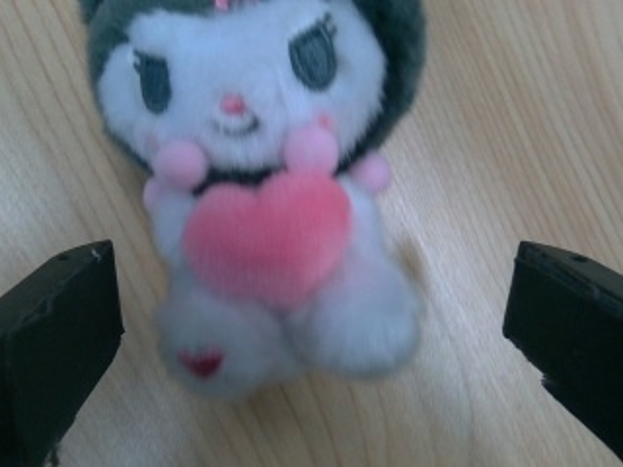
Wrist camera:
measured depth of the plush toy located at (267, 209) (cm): 7.9
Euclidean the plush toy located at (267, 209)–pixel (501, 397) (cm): 10.0
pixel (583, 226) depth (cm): 13.6
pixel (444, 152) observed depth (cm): 13.1
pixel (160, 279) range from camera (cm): 12.1
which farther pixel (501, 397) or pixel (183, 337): pixel (501, 397)
